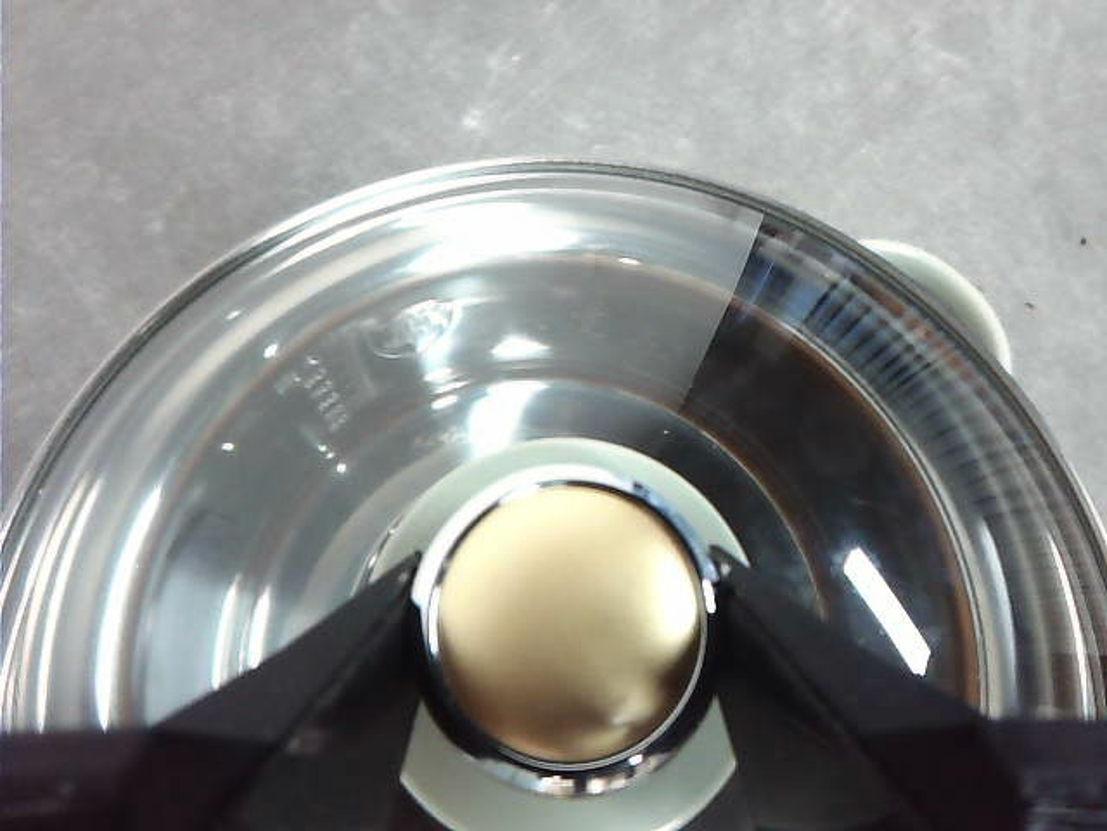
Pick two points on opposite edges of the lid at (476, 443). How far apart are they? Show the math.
Actual size: about 22.6 cm
Edges: (47, 449), (1047, 436)
Apparent size = sqrt((1047 - 47)^2 + (449 - 436)^2) = 1000 px
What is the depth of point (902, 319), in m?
0.197
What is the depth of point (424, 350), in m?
0.211
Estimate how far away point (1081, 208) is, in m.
0.407
